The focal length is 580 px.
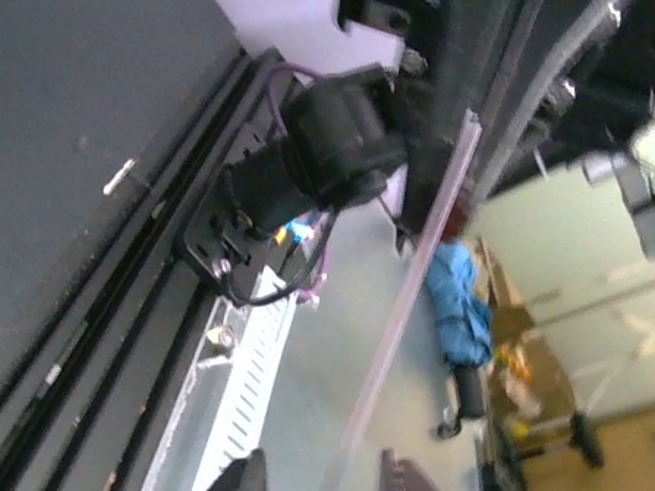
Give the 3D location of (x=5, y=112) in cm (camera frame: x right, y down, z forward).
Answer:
(-17.5, -7.2, 31.3)

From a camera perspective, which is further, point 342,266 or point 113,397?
point 342,266

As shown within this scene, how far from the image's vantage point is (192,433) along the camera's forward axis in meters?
0.324

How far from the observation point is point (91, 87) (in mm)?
385

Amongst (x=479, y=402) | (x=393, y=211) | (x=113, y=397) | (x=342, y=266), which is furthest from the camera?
(x=393, y=211)

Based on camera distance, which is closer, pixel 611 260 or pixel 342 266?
pixel 342 266

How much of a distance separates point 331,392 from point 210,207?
0.186 meters

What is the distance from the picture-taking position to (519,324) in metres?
3.427

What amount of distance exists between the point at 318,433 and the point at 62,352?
21.9cm

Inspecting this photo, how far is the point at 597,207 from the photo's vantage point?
3.142m

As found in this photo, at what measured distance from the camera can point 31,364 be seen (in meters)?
0.268

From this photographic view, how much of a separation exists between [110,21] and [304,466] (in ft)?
1.174

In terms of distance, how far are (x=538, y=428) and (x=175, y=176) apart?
356.4 cm

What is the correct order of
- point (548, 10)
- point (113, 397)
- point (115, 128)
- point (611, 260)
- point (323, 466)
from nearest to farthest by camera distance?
point (548, 10) < point (113, 397) < point (115, 128) < point (323, 466) < point (611, 260)

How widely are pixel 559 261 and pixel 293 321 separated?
125.34 inches

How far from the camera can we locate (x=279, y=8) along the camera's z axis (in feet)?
2.256

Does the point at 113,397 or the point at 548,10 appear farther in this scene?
the point at 113,397

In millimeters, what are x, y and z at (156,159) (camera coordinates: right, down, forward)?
(-124, -62, 420)

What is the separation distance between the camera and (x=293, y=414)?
420 mm

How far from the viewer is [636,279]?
10.938 ft

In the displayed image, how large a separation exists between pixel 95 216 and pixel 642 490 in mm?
3743

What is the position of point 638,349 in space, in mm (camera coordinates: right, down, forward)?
(1876, 630, 3448)

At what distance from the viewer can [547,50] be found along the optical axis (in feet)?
0.372
